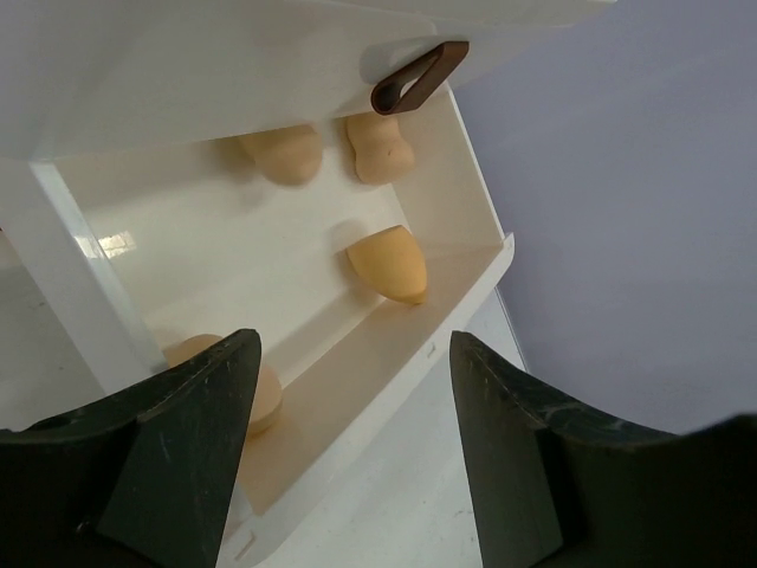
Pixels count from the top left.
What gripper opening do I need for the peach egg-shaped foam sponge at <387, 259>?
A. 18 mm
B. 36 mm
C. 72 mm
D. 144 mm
B
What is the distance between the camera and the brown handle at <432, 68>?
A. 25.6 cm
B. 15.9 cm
B
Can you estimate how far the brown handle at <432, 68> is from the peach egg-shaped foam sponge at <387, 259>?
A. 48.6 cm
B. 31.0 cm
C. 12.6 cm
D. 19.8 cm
C
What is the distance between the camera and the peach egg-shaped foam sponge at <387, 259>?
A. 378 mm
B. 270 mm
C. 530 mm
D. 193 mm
B
